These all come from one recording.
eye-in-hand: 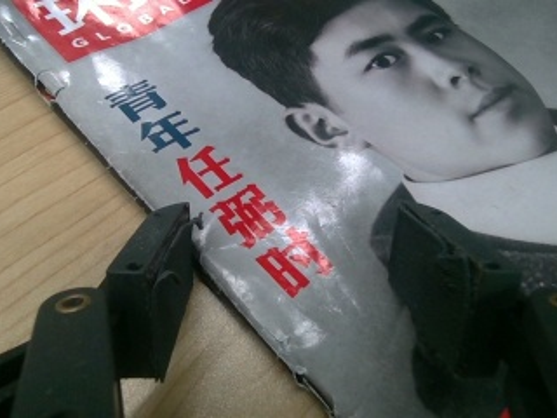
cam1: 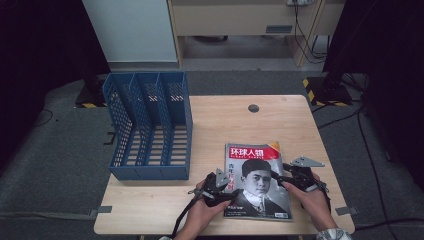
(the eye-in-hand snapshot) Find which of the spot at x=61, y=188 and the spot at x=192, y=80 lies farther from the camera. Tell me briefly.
The farther one is the spot at x=192, y=80.
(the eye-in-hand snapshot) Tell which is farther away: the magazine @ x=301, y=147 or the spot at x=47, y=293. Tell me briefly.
The magazine @ x=301, y=147, it's more distant.
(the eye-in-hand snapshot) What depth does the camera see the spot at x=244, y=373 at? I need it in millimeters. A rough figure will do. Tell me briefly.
Close to 97 mm.
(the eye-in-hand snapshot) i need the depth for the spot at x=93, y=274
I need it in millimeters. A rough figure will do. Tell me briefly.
Somewhere near 104 mm.
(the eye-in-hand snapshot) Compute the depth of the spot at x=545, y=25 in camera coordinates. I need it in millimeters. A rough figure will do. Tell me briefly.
Looks like 177 mm.
